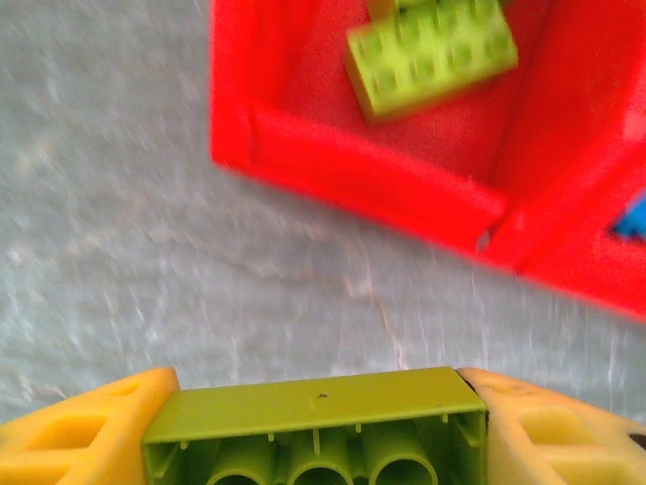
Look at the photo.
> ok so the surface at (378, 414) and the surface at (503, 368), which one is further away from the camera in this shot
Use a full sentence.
Given the surface at (378, 414) and the surface at (503, 368), the farther one from the lens is the surface at (503, 368).
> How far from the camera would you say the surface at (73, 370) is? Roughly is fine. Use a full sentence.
From where the picture was taken, the surface at (73, 370) is about 171 millimetres away.
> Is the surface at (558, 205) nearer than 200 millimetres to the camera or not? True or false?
True
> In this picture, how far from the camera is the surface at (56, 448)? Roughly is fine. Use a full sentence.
From the look of it, the surface at (56, 448) is 69 millimetres from the camera.
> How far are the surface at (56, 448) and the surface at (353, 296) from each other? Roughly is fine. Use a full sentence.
The distance from the surface at (56, 448) to the surface at (353, 296) is 123 millimetres.
